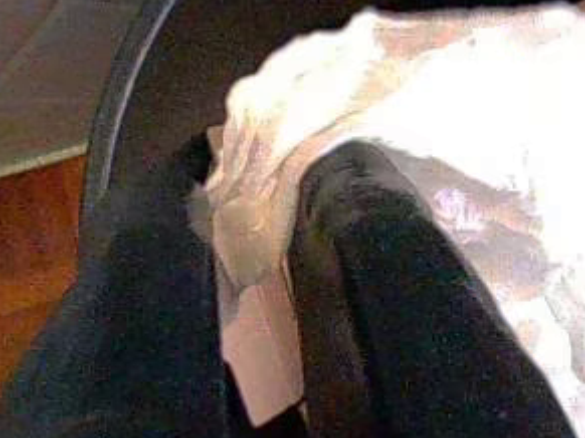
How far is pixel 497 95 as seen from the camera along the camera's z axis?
115mm

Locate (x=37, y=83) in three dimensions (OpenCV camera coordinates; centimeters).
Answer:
(-12.8, -6.7, 40.2)

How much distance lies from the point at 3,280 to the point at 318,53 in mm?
489

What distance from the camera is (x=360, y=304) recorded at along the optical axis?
66 mm

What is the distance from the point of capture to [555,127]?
0.120 meters

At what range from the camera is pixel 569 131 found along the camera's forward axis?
0.121m

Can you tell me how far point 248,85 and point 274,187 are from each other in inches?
0.80

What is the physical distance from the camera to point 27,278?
0.552 m

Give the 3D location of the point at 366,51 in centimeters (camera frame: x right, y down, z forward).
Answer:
(1.0, -2.3, 11.5)

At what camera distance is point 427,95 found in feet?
0.361

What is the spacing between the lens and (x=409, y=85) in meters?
0.109

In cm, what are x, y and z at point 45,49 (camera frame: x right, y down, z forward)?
(-11.4, -7.7, 37.1)

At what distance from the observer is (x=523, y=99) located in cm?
11.7

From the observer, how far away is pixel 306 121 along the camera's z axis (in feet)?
0.347
